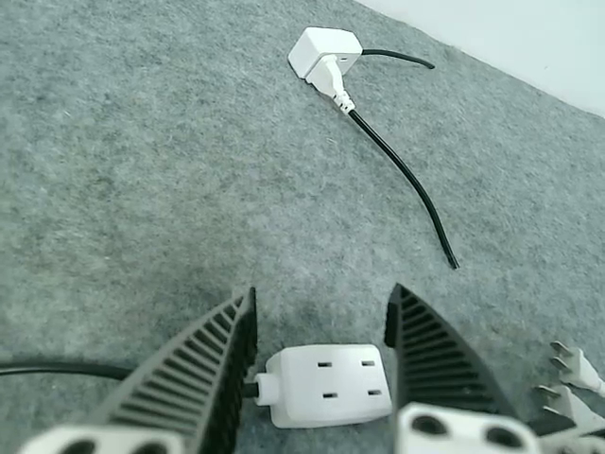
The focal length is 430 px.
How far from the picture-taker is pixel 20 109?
0.610 feet

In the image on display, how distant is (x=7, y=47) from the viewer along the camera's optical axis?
0.651ft

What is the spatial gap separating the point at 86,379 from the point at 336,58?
0.244 metres

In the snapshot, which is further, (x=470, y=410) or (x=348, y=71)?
(x=348, y=71)

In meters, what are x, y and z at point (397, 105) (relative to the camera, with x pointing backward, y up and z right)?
(-0.356, 0.102, 0.081)

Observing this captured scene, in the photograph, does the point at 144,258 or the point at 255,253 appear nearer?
the point at 144,258

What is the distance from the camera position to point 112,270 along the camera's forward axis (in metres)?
0.170

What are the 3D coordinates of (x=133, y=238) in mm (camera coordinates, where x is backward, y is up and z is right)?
(-181, -5, -71)

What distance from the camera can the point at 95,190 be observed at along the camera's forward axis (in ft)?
0.603

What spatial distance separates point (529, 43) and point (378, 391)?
1.633 feet

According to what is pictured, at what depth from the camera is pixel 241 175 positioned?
0.230 m

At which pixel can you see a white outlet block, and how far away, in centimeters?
(326, 383), 17.0 centimeters

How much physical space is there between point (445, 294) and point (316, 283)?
3.72 inches

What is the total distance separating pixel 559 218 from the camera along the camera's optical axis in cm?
40.5

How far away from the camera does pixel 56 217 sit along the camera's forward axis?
0.170 metres

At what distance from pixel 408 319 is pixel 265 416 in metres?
0.091

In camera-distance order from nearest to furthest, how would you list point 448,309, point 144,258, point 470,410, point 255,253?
1. point 470,410
2. point 144,258
3. point 255,253
4. point 448,309

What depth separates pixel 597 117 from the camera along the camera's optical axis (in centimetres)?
65.2
